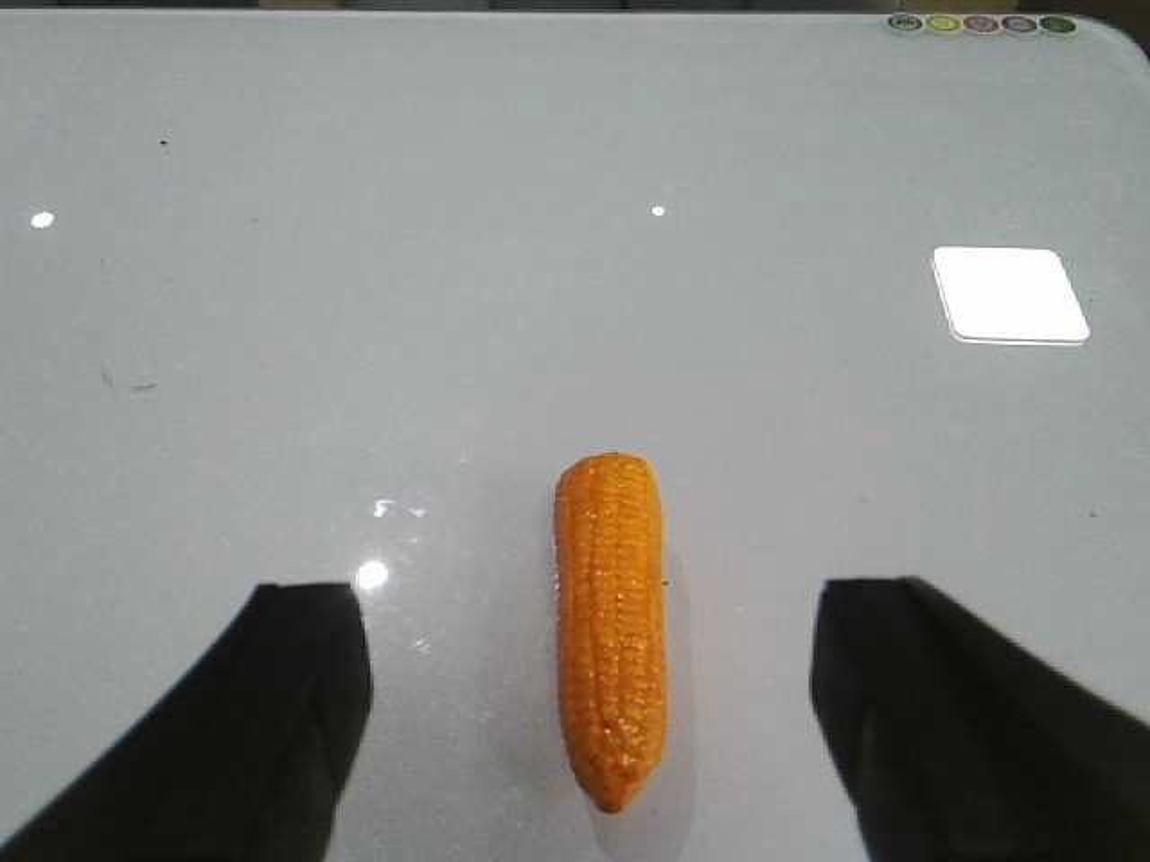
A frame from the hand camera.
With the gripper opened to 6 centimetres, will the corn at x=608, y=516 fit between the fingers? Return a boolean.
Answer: True
